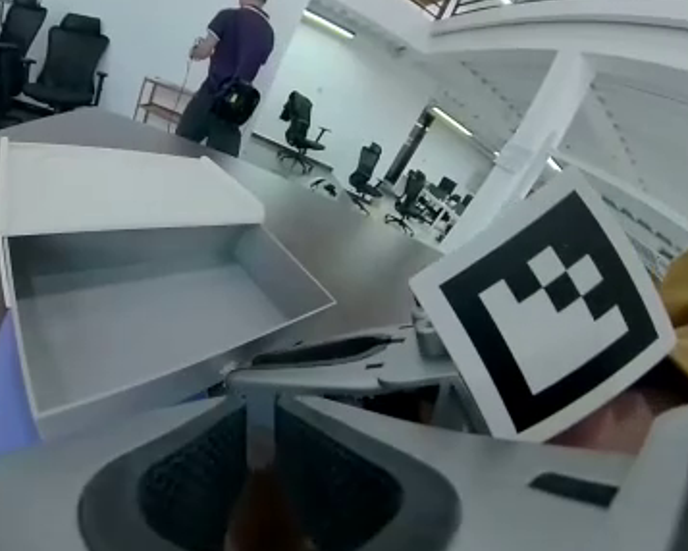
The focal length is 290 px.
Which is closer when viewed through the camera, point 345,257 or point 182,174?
point 182,174

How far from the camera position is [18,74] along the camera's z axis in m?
0.878

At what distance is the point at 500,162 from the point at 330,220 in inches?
85.96

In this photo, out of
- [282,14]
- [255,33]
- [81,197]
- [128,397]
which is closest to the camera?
[128,397]

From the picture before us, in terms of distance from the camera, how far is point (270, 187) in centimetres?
64.4

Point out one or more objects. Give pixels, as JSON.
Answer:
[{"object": "person", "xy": [232, 58]}]

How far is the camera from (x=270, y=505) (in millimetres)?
162

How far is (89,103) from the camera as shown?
4.630 ft

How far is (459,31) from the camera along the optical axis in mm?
3007

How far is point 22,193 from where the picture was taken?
0.120 metres

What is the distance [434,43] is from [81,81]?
433.8 cm

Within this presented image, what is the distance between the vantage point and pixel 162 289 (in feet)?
0.761

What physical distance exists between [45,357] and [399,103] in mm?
6132

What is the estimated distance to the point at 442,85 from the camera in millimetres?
5193

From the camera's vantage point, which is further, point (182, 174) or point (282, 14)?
point (282, 14)

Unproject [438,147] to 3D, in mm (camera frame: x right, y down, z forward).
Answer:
(2150, -2723, 6139)

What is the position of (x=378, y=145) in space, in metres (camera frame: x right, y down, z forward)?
(0.687, -2.278, 4.983)

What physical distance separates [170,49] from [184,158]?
2.523 metres
